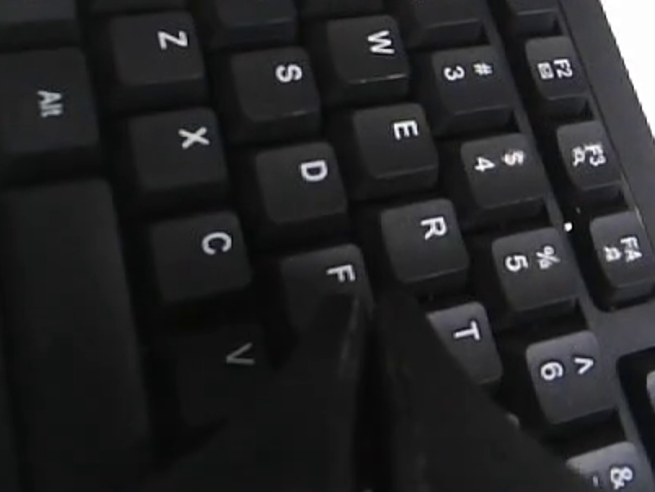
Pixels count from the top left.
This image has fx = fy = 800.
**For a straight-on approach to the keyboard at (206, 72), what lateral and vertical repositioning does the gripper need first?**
Left 0.029m / up 0.039m.

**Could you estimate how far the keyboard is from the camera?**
0.145m.

